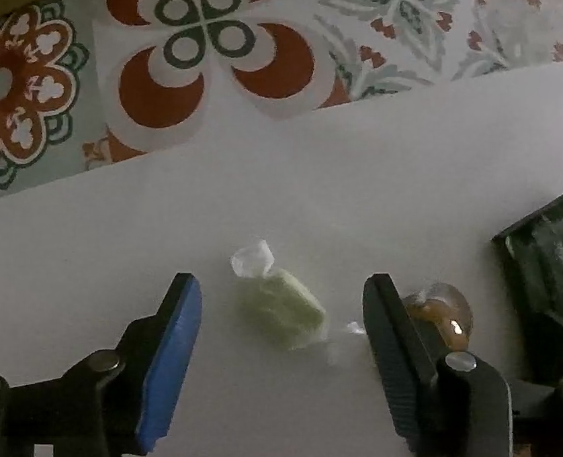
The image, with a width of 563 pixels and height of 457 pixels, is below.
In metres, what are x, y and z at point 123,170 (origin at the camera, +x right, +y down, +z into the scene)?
(-0.055, -0.019, 0.136)

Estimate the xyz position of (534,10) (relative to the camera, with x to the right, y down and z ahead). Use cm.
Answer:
(14.1, -11.6, 17.2)

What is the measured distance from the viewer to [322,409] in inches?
5.23

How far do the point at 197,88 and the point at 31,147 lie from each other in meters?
0.067

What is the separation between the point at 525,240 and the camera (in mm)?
143

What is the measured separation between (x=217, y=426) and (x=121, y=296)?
0.054 m

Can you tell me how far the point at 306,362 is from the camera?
135mm

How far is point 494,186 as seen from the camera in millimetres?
152

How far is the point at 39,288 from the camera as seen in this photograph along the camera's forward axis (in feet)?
0.414

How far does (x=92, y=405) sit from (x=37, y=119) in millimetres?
116

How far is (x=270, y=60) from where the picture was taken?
0.484ft

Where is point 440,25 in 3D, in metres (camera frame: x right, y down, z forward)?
(0.073, -0.090, 0.161)

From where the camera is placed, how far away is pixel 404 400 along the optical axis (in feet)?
0.260

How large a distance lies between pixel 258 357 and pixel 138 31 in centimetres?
13.0

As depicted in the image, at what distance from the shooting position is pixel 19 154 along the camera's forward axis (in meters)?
0.131

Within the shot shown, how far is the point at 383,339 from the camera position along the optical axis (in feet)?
0.324

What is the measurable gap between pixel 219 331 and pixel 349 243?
0.053m

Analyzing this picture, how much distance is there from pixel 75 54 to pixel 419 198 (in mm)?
145
